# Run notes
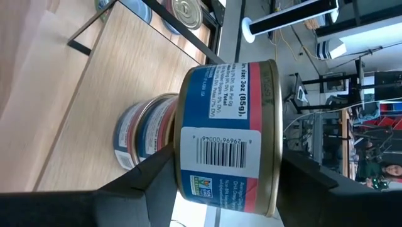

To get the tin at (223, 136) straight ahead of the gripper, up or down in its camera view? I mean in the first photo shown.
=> up
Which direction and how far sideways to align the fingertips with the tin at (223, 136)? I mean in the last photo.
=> 0.003 meters left
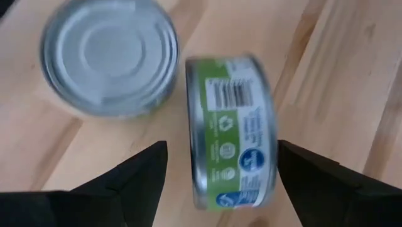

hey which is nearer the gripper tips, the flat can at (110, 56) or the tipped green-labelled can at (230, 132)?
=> the tipped green-labelled can
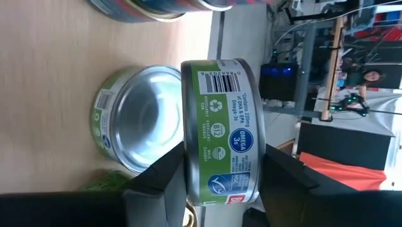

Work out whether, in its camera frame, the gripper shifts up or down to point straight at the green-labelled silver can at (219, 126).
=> up
